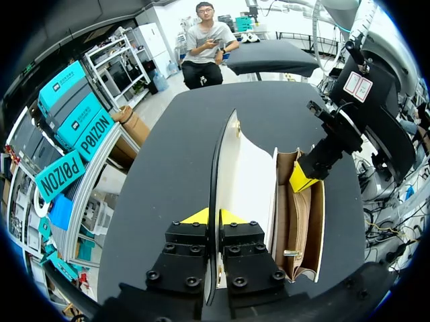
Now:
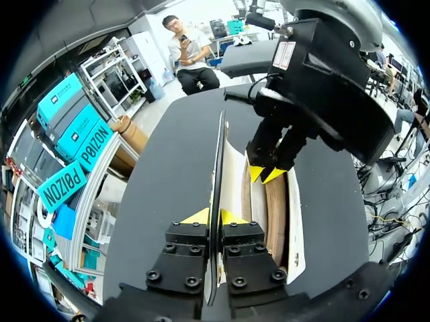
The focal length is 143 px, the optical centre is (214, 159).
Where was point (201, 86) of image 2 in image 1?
[205, 80]
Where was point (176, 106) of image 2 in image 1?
[180, 100]
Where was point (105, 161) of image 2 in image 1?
[105, 151]
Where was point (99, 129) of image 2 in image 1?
[100, 119]
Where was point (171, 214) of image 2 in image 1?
[171, 211]
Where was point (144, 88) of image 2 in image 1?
[147, 80]
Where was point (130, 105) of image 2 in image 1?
[132, 96]
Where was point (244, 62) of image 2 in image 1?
[252, 60]
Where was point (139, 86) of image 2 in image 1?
[142, 77]
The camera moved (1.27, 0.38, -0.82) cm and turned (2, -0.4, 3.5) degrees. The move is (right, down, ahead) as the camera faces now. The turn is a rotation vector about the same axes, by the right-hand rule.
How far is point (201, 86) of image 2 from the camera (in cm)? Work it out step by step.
Same point in image 1: (205, 80)
Lens distortion: too large to triangulate
Depth ≈ 140.8 cm
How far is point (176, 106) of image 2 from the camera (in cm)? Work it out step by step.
Same point in image 1: (180, 100)
Lens distortion: too large to triangulate
Depth ≈ 65.6 cm
